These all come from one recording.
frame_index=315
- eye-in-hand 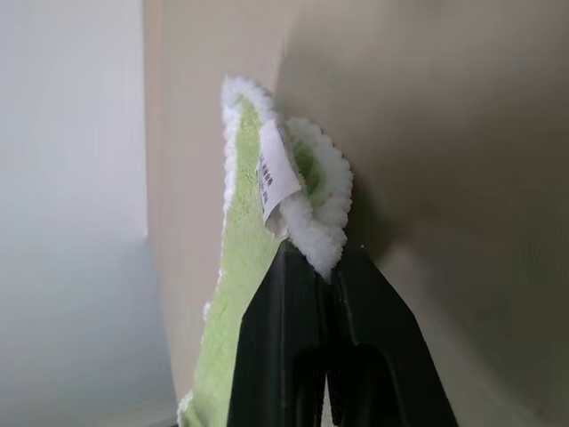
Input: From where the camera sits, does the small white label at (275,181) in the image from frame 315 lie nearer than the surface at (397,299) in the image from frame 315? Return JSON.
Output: {"result": false}
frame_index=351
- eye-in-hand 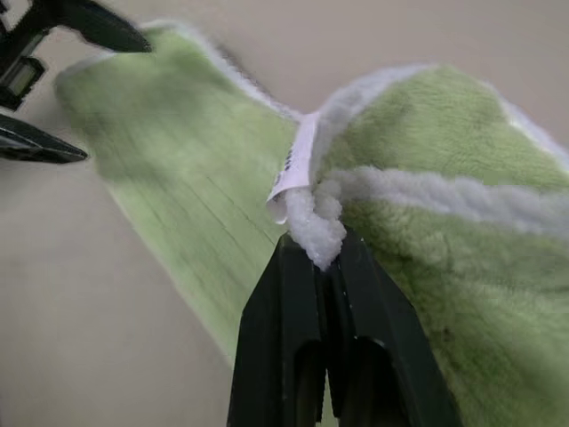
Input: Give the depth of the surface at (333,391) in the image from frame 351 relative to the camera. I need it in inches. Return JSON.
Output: {"result_in": 2.7}
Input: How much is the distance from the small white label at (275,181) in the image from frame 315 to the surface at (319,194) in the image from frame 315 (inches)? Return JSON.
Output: {"result_in": 0.5}
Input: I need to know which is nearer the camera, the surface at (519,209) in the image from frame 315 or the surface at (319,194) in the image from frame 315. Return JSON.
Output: {"result": "surface at (519,209) in the image from frame 315"}
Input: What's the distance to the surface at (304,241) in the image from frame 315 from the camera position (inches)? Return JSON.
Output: {"result_in": 3.0}
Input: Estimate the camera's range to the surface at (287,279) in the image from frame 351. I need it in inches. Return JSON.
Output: {"result_in": 2.6}
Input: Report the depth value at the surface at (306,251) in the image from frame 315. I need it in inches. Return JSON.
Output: {"result_in": 2.9}
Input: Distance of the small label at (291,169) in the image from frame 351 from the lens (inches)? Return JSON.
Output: {"result_in": 3.6}
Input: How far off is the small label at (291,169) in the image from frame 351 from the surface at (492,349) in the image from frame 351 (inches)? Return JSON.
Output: {"result_in": 2.6}
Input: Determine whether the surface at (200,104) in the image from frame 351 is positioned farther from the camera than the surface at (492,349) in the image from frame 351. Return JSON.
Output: {"result": true}
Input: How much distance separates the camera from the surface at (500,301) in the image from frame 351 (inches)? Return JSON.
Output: {"result_in": 3.4}
